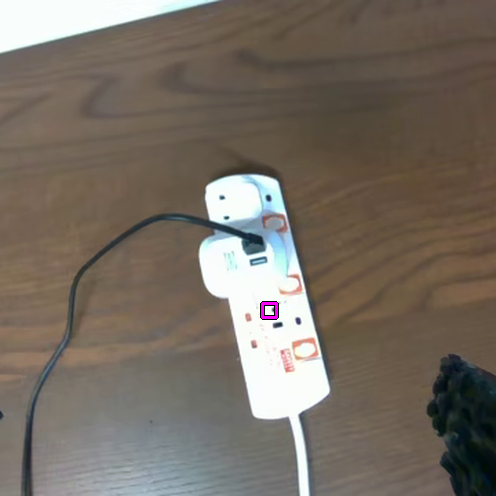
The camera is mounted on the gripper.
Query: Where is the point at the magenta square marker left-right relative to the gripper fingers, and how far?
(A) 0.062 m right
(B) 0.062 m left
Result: A
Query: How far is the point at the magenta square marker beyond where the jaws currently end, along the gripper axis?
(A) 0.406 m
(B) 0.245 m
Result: B
